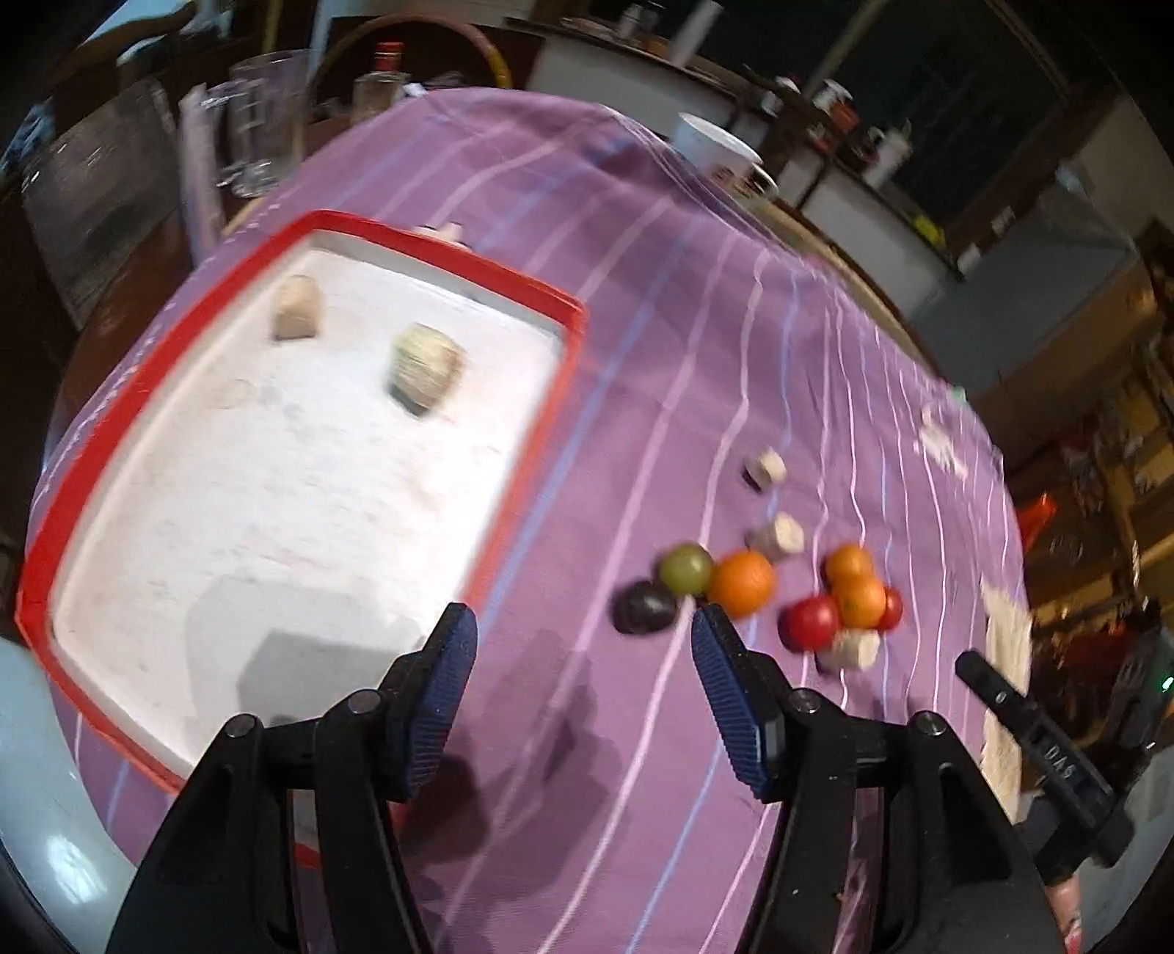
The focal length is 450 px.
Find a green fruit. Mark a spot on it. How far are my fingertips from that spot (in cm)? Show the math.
Where the fingertips would meet: pixel (585, 613), depth ≈ 13.1 cm
Green fruit: pixel (687, 568), depth ≈ 20.6 cm
Ahead = object depth − fingertip depth = 20.6 − 13.1 = 7.5 cm
Right of the fingertips ≈ 4.8 cm
Down from the fingertips ≈ -0.1 cm
Straight-line distance = √(ahead² + right² + down²) = √(7.5² + 4.8² + (-0.1)²) = 8.9 cm
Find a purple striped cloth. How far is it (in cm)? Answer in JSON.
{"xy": [585, 820], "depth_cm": 15.5}
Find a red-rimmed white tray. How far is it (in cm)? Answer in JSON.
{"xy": [254, 531], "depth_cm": 15.7}
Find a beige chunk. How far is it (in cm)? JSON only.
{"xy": [299, 296], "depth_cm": 18.4}
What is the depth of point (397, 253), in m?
0.236
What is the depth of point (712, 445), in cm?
27.1
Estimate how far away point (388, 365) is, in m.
0.215
